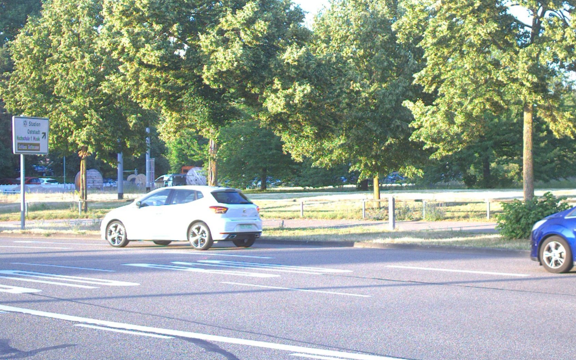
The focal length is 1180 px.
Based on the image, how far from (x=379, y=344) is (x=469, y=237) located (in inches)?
744

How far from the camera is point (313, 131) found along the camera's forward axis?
112 feet

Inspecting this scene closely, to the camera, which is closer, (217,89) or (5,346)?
(5,346)

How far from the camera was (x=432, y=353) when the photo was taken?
34.2ft

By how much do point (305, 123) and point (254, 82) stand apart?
225cm

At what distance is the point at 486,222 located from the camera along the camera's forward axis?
35.0 metres

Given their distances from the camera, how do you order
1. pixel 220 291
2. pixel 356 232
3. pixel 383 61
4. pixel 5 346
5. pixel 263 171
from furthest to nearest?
1. pixel 263 171
2. pixel 383 61
3. pixel 356 232
4. pixel 220 291
5. pixel 5 346

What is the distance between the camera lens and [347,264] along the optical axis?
2163 centimetres

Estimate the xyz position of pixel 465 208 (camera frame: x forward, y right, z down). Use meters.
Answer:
(40.27, 6.07, 0.96)

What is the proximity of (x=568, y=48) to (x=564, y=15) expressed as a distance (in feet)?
9.16

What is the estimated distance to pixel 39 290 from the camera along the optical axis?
1613cm

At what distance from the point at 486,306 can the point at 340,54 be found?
19848mm

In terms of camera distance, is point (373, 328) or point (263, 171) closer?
point (373, 328)

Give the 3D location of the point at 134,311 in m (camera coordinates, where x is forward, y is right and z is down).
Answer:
(13.59, -1.76, 1.50)

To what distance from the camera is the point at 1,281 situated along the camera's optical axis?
17703mm

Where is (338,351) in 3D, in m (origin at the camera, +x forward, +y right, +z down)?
(10.45, 0.45, 1.51)

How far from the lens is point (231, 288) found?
16535mm

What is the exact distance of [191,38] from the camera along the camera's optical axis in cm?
3300

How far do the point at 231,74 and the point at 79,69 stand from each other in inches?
542

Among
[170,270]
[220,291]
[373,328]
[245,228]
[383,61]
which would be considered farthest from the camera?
[383,61]

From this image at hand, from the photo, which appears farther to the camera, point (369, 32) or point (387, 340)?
point (369, 32)

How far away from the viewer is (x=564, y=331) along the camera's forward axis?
1201cm

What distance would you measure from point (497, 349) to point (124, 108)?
123ft
